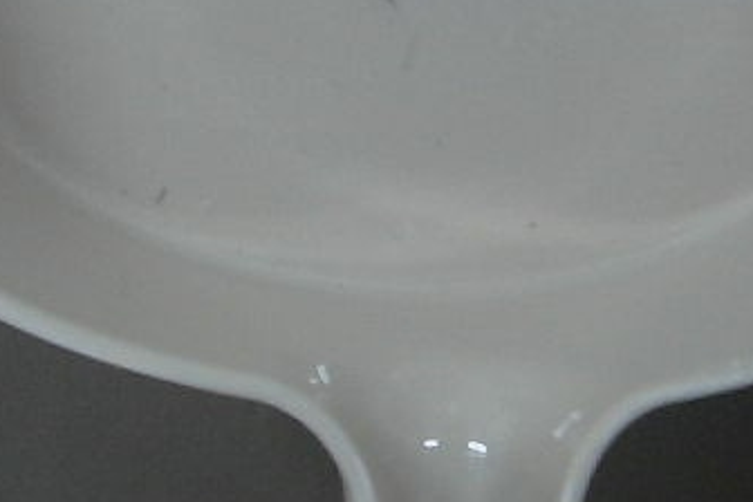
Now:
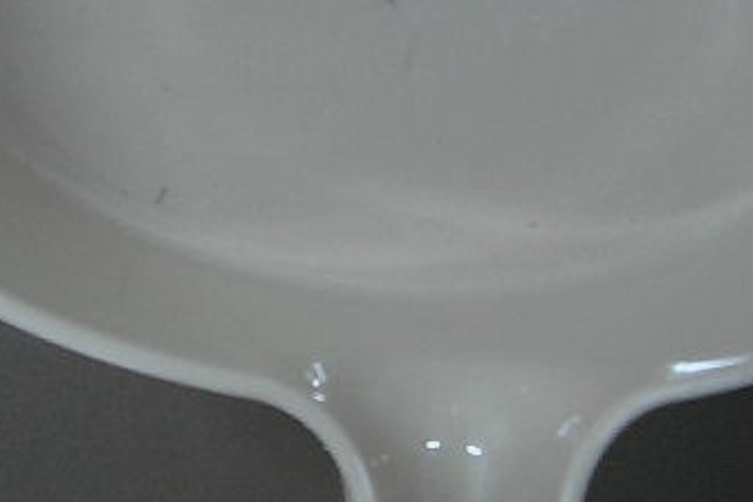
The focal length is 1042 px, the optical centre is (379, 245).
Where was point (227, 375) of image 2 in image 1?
moved
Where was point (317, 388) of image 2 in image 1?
moved
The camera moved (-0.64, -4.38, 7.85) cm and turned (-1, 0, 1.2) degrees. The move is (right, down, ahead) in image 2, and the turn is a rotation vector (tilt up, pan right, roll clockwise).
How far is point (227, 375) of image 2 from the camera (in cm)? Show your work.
In image 1: it moved, so can't triangulate
Depth by eye ≈ 14.7 cm
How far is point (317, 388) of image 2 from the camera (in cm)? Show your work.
In image 1: it moved, so can't triangulate
Depth by eye ≈ 14.7 cm
